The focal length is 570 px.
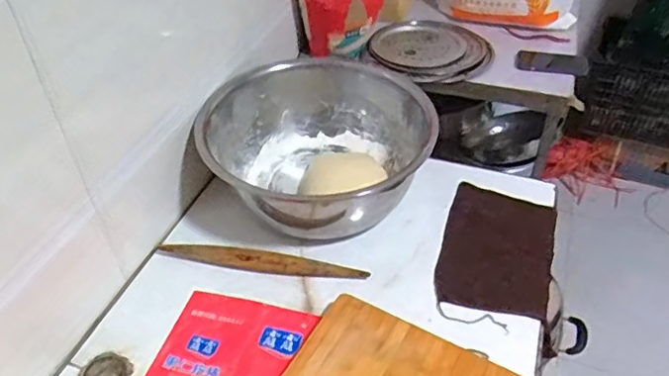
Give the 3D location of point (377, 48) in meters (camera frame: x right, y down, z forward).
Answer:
(0.101, -0.326, 1.334)

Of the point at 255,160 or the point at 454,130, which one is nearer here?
the point at 255,160

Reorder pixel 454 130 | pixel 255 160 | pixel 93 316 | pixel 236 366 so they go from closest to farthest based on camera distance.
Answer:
pixel 236 366
pixel 93 316
pixel 255 160
pixel 454 130

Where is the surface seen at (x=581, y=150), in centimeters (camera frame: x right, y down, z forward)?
(91.8, -13.8, 211.4)

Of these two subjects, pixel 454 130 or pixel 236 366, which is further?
pixel 454 130

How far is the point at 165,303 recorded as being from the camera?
85.6 cm

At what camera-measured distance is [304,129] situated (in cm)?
114.9

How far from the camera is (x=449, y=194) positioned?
3.363 feet

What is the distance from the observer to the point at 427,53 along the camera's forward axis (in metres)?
1.304

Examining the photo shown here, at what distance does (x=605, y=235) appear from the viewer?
6.721ft

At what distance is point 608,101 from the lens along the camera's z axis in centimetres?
190.8

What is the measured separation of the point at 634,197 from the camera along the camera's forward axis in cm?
204.1

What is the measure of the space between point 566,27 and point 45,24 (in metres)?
1.215

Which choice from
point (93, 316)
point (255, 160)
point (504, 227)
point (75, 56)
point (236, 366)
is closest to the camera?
point (236, 366)

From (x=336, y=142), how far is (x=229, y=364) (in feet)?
1.726

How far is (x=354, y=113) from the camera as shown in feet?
3.760

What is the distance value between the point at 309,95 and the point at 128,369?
60.4cm

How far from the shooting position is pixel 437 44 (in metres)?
1.370

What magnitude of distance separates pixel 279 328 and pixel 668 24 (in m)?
1.732

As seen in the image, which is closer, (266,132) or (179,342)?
(179,342)

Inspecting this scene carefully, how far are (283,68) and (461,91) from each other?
1.342ft

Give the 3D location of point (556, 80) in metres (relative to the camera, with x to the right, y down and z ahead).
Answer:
(0.475, -0.230, 1.217)

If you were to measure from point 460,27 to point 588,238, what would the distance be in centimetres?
104.5
